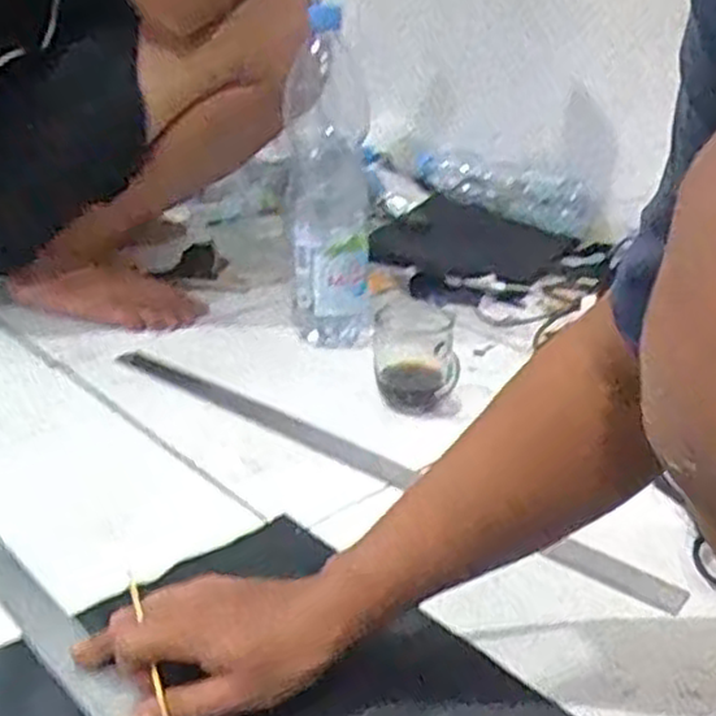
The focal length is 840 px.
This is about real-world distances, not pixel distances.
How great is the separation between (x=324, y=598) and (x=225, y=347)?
506 millimetres

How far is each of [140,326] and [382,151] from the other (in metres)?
0.697

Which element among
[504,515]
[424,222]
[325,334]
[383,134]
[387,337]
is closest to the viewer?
[504,515]

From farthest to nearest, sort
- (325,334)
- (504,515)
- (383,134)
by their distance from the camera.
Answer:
(383,134) → (325,334) → (504,515)

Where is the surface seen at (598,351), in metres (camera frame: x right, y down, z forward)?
(0.119, -0.003, 0.410)

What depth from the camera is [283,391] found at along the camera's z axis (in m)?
0.909

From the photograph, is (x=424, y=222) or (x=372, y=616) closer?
(x=372, y=616)

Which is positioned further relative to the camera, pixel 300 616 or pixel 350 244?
pixel 350 244

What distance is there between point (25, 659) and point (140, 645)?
9.6 cm

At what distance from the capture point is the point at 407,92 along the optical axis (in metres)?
1.401

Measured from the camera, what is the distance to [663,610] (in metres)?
0.540

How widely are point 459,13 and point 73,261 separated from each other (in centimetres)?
75.3

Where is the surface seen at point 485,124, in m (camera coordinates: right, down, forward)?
(0.221, -0.399, 1.464)

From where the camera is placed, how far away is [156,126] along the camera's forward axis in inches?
33.67

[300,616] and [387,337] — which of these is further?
[387,337]

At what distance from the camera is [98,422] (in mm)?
775

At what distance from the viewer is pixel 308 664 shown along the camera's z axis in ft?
1.496

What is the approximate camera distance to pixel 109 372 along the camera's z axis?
33.92 inches

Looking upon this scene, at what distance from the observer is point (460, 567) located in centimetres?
45.5

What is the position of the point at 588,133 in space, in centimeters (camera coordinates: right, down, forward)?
(33.8, -32.8, 123.3)

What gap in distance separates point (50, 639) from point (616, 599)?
365 millimetres

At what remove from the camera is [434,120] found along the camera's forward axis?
1.524m

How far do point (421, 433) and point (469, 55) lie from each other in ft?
2.532
